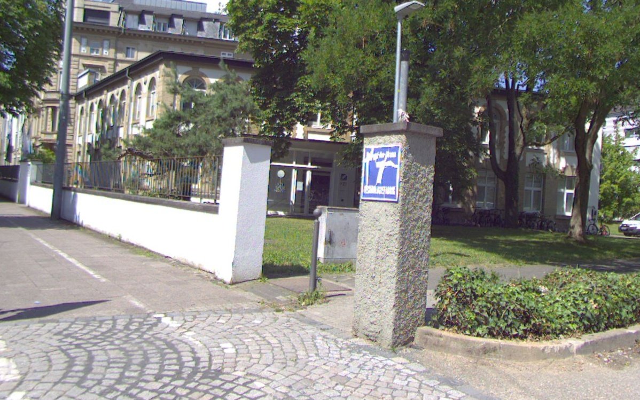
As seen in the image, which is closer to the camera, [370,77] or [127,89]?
[370,77]

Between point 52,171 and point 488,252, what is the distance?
42.3 ft

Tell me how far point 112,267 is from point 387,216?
4756 millimetres

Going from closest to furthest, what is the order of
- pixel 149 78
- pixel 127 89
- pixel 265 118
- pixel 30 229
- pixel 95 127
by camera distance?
pixel 30 229 < pixel 265 118 < pixel 149 78 < pixel 127 89 < pixel 95 127

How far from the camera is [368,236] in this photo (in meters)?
4.87

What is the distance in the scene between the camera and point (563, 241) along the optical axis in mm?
15890

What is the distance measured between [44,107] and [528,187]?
45.5 metres

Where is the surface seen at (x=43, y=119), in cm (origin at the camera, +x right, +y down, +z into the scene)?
(-2743, -772, 5186)

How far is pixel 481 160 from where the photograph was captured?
30.2 m

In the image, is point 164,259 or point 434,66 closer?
point 164,259

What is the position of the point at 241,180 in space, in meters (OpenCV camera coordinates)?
(-1.06, -0.26, 7.14)

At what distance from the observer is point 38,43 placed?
25846 mm

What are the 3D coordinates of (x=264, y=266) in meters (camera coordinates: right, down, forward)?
(-0.85, 0.97, 8.08)

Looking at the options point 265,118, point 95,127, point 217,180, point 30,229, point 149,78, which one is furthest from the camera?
point 95,127

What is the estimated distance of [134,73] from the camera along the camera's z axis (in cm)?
3082

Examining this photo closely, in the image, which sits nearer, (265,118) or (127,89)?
(265,118)

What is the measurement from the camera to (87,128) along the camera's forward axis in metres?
39.5

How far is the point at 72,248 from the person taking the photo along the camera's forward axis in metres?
9.47

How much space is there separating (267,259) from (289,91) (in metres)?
11.9

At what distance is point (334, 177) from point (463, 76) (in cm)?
1617

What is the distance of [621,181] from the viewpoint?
152ft

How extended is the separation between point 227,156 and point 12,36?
2299 cm

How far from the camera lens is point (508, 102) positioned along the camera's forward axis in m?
25.1
